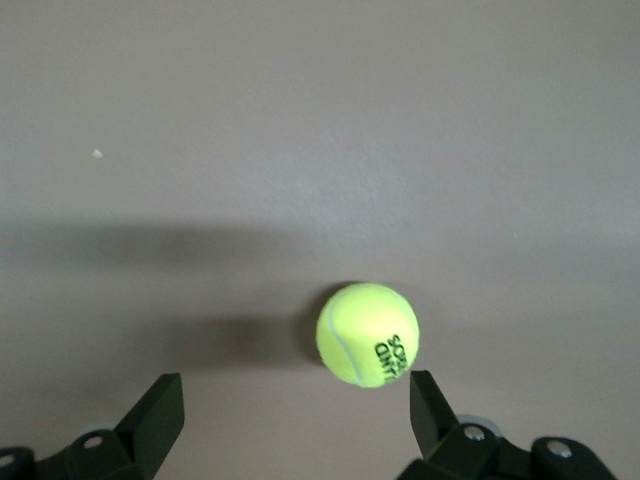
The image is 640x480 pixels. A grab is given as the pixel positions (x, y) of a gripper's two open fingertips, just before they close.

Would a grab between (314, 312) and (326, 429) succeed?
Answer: No

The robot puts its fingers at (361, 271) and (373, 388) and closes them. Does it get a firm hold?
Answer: Yes

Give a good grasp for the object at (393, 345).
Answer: [[315, 377], [413, 286]]

